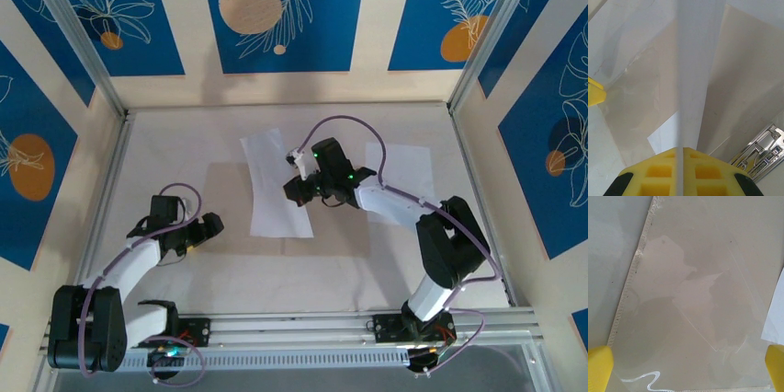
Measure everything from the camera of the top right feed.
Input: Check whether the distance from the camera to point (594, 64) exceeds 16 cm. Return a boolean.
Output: true
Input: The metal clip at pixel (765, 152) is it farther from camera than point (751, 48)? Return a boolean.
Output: false
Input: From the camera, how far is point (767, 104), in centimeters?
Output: around 20.1 cm
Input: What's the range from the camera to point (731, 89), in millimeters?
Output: around 226 mm
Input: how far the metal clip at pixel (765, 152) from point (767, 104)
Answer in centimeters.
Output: around 5.8 cm
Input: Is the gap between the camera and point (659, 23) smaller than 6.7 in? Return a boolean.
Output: false
